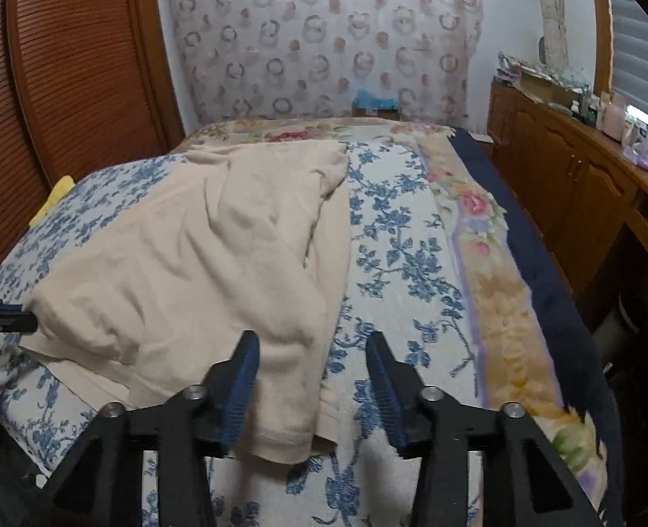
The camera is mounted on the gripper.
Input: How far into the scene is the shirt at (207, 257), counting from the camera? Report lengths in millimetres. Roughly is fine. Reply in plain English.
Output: I'd estimate 189 millimetres.
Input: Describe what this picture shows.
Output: A two-jawed black gripper is held over a bed where a beige piece of fabric lies on a blue and white floral cover, with a patterned curtain behind and wooden furniture on both sides.
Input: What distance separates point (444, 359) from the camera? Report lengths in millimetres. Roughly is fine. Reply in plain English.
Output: Somewhere near 159 millimetres.
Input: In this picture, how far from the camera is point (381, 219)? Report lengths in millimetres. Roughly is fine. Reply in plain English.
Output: 262 millimetres.
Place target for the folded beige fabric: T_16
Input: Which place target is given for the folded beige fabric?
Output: T_16
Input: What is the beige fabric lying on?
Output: A blue and white floral bed cover
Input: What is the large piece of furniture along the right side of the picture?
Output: It is a brown wooden cabinet with doors and small items on top.
